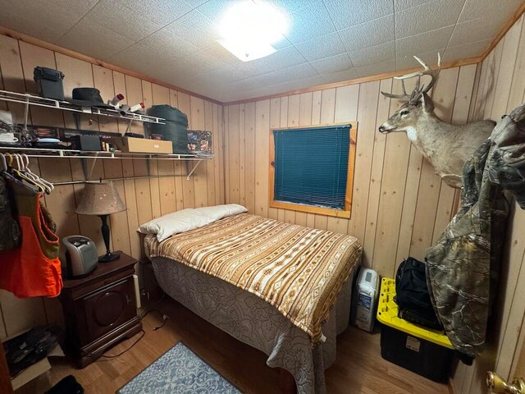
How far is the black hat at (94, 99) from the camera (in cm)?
156.8
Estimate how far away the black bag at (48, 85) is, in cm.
139.1
